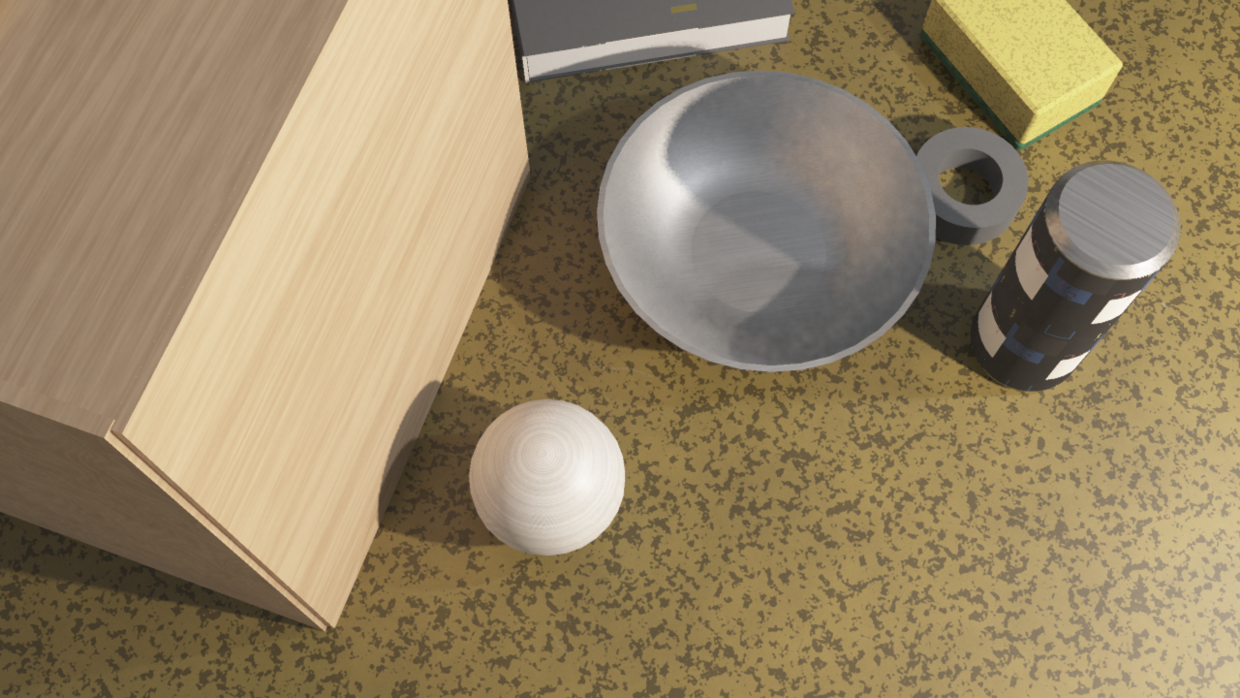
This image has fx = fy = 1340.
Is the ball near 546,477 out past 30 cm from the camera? Yep
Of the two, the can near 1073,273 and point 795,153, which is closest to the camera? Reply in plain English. Going with the can near 1073,273.
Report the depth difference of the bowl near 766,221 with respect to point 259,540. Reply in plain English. Something like 20.1 cm.
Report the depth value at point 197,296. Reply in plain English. Close to 36.4 cm.
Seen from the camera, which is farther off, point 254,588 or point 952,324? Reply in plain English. Point 952,324, by depth.
